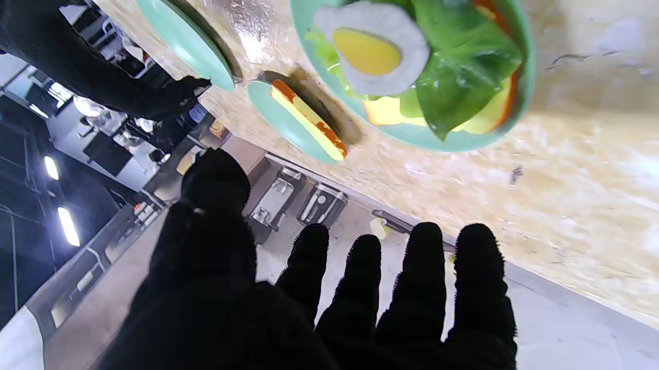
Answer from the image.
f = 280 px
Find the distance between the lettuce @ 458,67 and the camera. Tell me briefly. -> The camera is 15.8 cm from the lettuce @ 458,67.
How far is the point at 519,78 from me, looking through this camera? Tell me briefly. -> It's 14.9 cm away.
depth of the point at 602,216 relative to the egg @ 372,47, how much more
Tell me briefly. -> Around 5.9 cm deeper.
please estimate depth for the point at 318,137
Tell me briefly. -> Depth: 36.8 cm.
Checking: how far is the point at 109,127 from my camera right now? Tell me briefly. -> 226.6 cm or so.
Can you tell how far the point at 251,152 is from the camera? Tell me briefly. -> About 85.4 cm.
